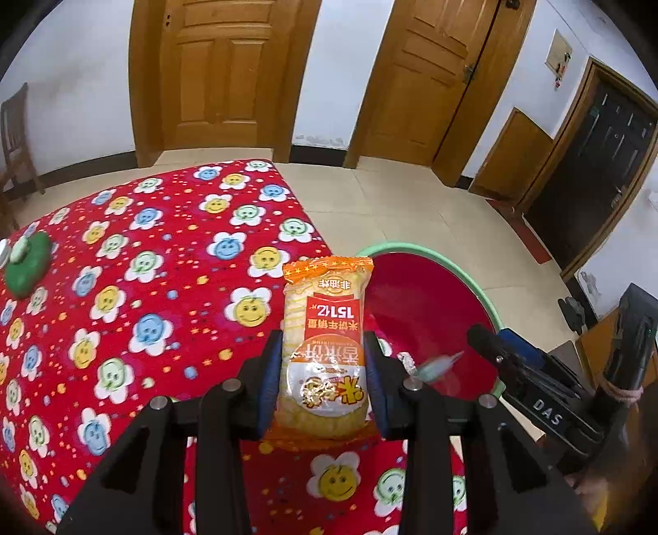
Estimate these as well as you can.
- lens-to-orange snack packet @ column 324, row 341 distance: 107 millimetres
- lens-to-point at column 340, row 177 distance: 1452 millimetres
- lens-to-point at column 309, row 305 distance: 117 millimetres
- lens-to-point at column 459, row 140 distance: 1562 millimetres
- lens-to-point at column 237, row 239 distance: 239 millimetres
